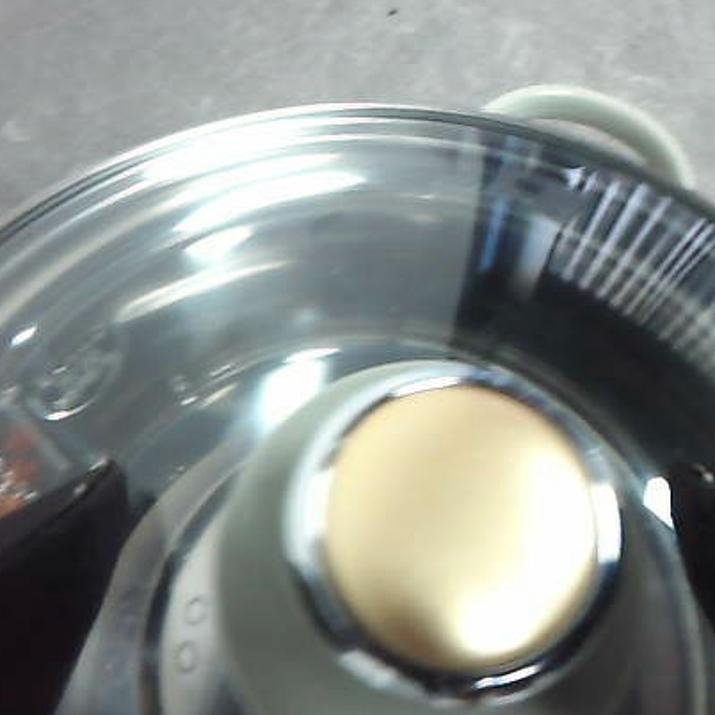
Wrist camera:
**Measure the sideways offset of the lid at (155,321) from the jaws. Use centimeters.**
6.3 cm to the left

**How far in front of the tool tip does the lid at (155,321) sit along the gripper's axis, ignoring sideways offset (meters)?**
0.080 m

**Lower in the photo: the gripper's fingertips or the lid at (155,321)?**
the gripper's fingertips

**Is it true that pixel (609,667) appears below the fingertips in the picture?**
yes

